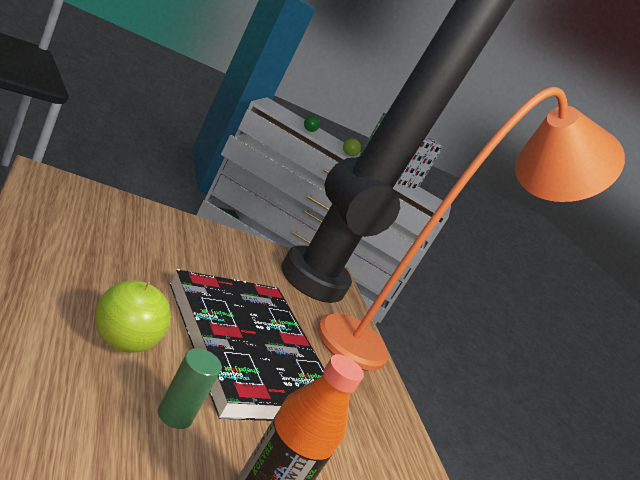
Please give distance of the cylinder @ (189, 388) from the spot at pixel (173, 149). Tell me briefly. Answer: Looks like 278.4 cm.
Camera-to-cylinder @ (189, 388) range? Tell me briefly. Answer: It's about 61.0 cm away.
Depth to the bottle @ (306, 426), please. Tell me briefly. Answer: Looks like 51.0 cm.
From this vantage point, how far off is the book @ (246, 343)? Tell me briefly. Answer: The depth is 76.9 cm.
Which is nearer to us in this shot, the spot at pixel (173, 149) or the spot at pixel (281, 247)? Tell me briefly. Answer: It looks like the spot at pixel (281, 247) is nearer.
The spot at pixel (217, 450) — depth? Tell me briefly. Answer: The camera is 63.3 cm from the spot at pixel (217, 450).
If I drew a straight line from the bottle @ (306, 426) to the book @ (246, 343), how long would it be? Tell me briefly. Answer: Approximately 27.1 cm.
